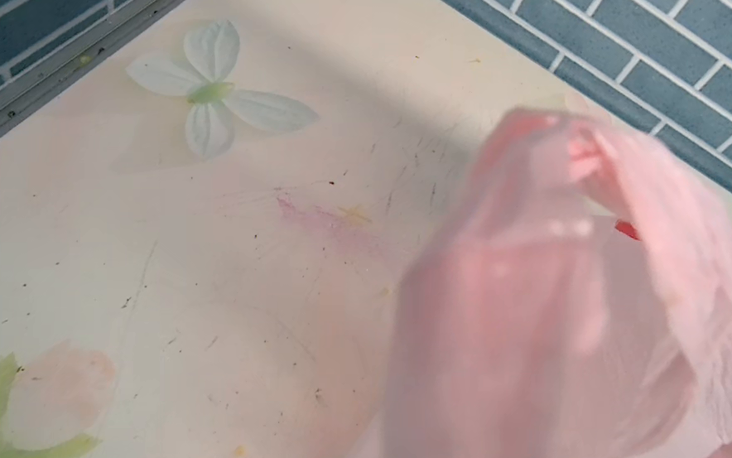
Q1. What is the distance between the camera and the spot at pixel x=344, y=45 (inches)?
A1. 18.2

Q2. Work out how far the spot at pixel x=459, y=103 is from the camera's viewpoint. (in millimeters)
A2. 463

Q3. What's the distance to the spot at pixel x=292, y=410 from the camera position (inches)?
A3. 12.6

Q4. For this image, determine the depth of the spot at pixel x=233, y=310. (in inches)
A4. 13.4

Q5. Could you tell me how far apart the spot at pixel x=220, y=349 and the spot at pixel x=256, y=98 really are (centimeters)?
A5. 17.1

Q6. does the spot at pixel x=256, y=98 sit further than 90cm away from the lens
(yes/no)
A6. No.

